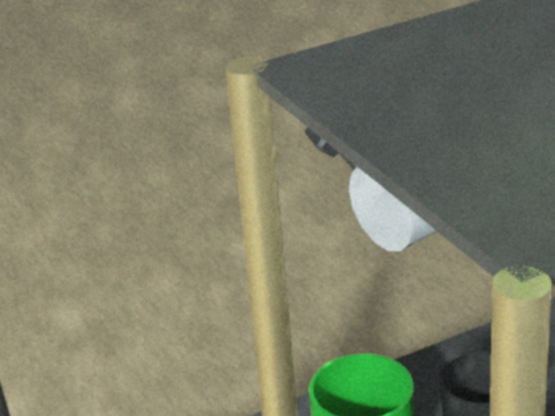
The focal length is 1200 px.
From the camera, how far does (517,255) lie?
338 millimetres

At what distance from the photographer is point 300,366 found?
91.22 inches

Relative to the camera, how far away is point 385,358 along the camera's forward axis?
3.264 ft

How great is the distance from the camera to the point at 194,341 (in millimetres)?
2410

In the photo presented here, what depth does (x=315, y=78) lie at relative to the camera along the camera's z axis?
0.444 metres

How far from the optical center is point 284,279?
0.506m

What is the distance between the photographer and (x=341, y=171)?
115.37 inches

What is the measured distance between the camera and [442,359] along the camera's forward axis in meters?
1.139

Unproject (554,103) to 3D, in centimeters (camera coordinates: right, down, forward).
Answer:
(9.7, -3.6, 41.4)

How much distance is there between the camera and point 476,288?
248.1 cm

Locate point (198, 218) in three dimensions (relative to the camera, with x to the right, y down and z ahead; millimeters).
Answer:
(-180, 24, 2796)
